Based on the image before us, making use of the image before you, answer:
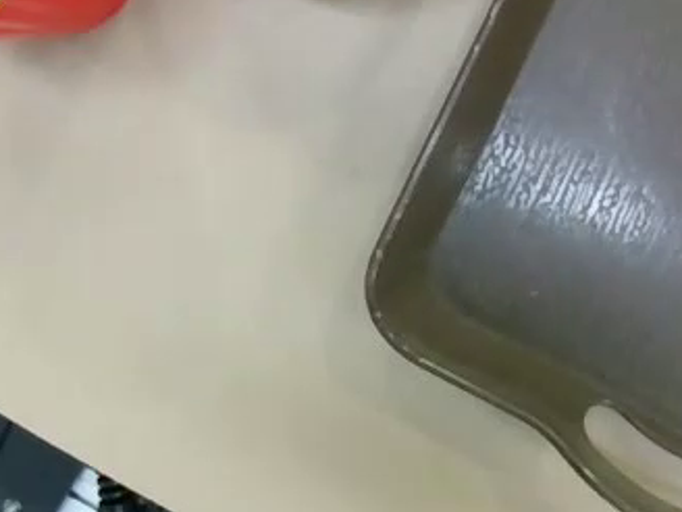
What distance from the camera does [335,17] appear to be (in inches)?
11.36

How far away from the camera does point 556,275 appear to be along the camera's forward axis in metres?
0.284

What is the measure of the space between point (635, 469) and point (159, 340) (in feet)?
0.686

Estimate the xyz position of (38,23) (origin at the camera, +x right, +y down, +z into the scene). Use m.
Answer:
(-0.108, -0.086, 0.250)

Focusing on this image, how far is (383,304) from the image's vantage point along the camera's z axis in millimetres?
272

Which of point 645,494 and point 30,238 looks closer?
point 645,494

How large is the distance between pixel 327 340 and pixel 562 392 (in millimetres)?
97

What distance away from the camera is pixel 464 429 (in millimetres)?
300

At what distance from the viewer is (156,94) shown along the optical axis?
0.305 metres

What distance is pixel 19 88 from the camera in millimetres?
315

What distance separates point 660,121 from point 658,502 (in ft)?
0.478

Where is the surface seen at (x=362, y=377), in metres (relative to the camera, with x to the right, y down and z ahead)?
(0.009, 0.049, 0.304)

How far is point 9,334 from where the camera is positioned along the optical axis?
12.97 inches

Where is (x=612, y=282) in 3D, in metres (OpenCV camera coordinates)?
(0.105, 0.008, 0.281)

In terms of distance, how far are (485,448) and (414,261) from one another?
0.275 ft

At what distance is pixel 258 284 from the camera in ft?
1.007

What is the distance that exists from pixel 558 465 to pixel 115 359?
197 mm

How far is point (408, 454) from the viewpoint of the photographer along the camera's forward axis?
12.01 inches

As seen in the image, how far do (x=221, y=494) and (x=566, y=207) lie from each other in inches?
7.55
